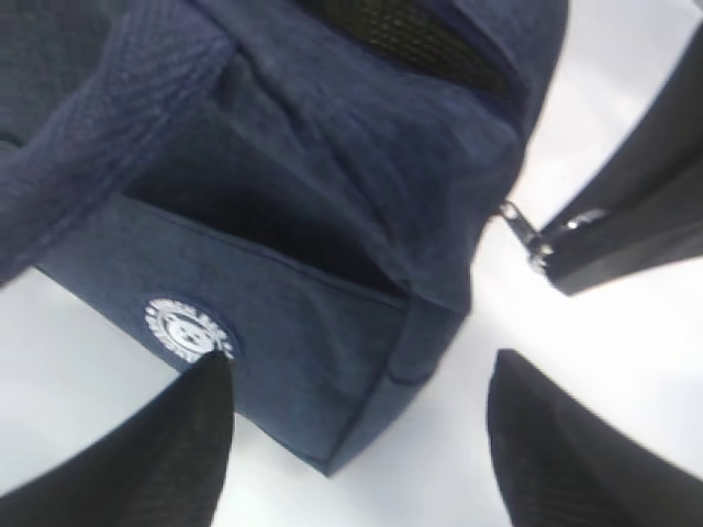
| depth of the small round white badge located at (189, 327) | 18.3cm |
| depth reading for the spot at (642, 194) | 11.4cm |
| more remote of the spot at (212, 27) and the spot at (433, 490) | The spot at (433, 490) |
| the spot at (297, 342) distance from viewpoint | 16.2cm |
| nearer to lens (the spot at (571, 224) / the spot at (109, 426)) | The spot at (571, 224) |
